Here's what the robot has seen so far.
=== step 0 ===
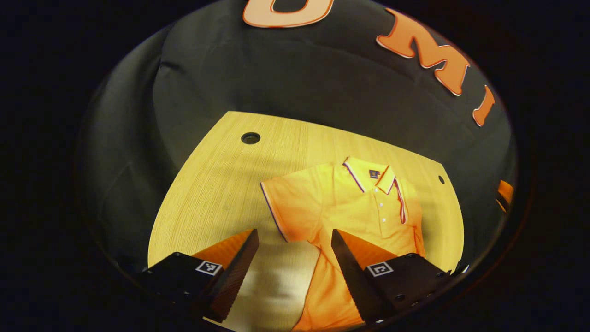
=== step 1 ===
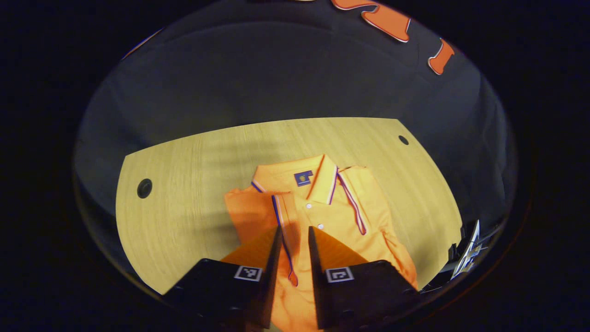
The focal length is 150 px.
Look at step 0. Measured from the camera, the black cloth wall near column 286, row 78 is 363 mm away.
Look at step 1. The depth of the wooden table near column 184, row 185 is 248 mm.
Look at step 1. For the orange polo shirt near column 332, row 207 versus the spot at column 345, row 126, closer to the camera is the orange polo shirt near column 332, row 207.
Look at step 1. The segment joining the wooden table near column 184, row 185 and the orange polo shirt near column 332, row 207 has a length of 309 mm.
